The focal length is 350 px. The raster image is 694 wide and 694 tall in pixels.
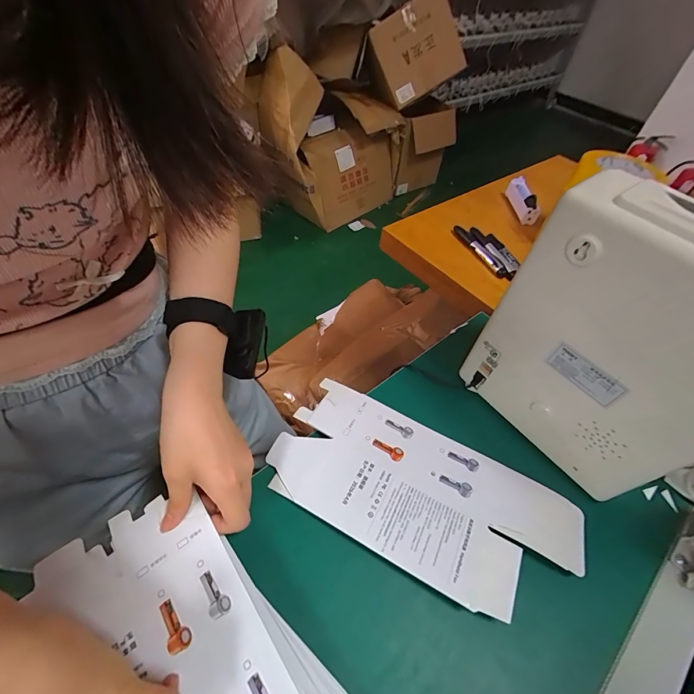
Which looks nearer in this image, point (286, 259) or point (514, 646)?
point (514, 646)

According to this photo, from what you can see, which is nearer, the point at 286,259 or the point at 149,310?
the point at 149,310

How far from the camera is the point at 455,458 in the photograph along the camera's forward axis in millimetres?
359

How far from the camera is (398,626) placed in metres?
0.282

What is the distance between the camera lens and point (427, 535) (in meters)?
0.307

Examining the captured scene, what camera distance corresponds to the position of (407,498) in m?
0.327

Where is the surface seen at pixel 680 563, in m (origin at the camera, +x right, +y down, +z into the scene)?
(0.298, 0.194, 0.317)

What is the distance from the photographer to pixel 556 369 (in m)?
0.313

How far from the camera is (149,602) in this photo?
0.251 meters

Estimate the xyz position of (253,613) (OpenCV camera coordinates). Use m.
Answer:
(-0.065, 0.187, 0.249)

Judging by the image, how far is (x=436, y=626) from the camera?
0.282m

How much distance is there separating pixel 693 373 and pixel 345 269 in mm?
1743

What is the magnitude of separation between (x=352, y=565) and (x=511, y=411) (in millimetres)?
222

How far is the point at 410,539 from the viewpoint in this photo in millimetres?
304

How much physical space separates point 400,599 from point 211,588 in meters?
0.151

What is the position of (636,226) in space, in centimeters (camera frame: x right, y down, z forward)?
(18.1, -7.6, 22.2)

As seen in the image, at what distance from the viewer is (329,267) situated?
1.931 metres

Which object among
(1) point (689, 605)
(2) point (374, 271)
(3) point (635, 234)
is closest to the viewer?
(3) point (635, 234)

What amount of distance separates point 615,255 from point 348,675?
35.2 centimetres

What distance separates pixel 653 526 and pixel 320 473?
31.5cm

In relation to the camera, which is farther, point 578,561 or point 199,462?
point 578,561

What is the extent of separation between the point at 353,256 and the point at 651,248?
1754 mm

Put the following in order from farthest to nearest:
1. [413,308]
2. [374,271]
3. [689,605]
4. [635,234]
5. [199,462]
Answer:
1. [374,271]
2. [413,308]
3. [689,605]
4. [199,462]
5. [635,234]
